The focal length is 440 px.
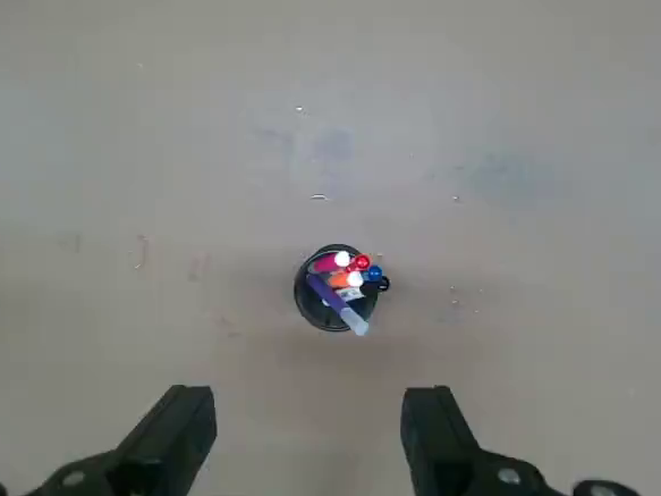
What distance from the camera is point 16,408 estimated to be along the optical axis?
1.963ft

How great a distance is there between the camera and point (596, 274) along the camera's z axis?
0.551m

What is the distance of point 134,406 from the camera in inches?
23.27

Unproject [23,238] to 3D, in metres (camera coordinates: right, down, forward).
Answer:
(-0.397, -0.012, 0.572)

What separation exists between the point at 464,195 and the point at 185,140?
0.354 metres

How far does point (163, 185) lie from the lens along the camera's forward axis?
558 mm

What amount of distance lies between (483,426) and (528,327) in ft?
0.482

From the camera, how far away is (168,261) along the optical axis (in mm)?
568

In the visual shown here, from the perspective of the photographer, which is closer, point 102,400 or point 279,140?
point 279,140

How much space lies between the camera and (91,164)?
55.8 centimetres

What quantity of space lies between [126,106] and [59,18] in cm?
12.7

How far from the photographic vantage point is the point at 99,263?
57.2 centimetres

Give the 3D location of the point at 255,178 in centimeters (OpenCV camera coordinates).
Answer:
(-9.3, -8.6, 55.3)

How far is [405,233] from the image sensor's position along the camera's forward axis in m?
0.554

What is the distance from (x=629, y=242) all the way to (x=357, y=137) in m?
0.370

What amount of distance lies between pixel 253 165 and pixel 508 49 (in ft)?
1.117

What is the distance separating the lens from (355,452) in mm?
587

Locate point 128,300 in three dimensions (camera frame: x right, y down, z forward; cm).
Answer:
(-26.4, 6.8, 57.5)

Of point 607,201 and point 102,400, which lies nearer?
point 607,201

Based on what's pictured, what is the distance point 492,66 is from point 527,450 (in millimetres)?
502
